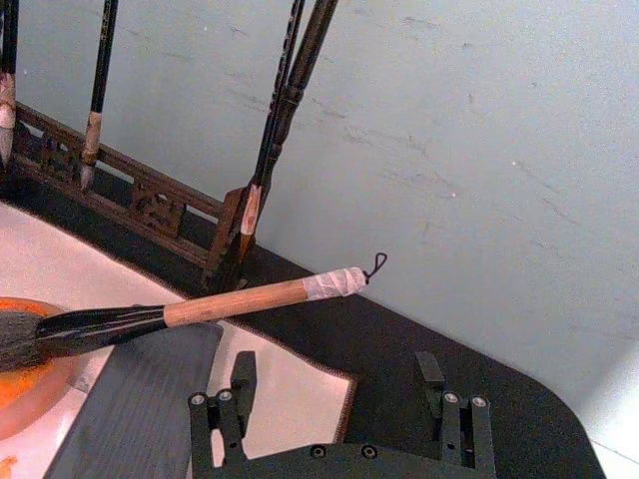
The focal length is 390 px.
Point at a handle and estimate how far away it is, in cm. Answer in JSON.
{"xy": [344, 281], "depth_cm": 21.7}
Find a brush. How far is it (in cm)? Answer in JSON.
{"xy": [32, 339], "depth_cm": 21.7}
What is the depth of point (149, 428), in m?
0.194
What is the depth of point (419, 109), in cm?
39.0
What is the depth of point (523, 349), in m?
0.450
